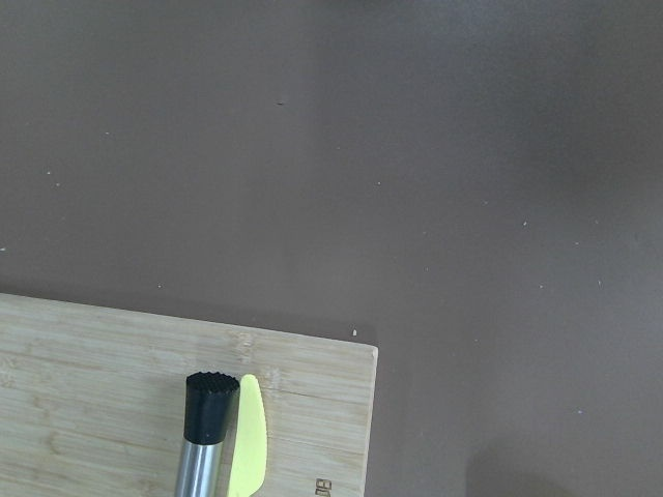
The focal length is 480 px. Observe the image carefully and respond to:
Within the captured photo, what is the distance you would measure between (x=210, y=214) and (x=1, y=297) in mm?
169

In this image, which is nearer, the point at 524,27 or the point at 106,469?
the point at 524,27

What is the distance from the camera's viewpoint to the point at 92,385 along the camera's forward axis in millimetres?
332

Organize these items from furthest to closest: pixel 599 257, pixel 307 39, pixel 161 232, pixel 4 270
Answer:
1. pixel 4 270
2. pixel 161 232
3. pixel 307 39
4. pixel 599 257

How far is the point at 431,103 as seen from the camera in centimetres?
30.4

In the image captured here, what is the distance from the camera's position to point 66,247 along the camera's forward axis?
0.354 m

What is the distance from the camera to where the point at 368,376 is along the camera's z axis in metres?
0.298

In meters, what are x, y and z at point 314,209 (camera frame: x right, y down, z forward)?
(-0.012, -0.025, 0.318)

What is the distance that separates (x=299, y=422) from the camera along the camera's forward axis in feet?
0.998

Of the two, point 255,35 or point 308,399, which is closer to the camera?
point 308,399

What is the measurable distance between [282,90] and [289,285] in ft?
0.430

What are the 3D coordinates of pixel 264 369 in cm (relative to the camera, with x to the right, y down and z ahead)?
(-4.4, 7.9, 30.9)

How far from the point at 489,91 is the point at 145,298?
27.0 cm

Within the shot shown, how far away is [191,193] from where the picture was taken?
335mm

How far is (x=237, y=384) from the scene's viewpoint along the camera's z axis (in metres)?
0.300

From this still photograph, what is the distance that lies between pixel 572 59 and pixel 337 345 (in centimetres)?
22.5

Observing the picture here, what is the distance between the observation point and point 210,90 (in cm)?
33.2

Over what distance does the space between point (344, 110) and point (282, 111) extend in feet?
0.139

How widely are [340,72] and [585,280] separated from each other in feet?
0.659

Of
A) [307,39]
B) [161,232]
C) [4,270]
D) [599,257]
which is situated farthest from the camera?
[4,270]

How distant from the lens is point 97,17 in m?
0.348

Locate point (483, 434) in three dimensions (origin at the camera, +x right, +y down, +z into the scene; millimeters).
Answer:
(94, 117, 299)
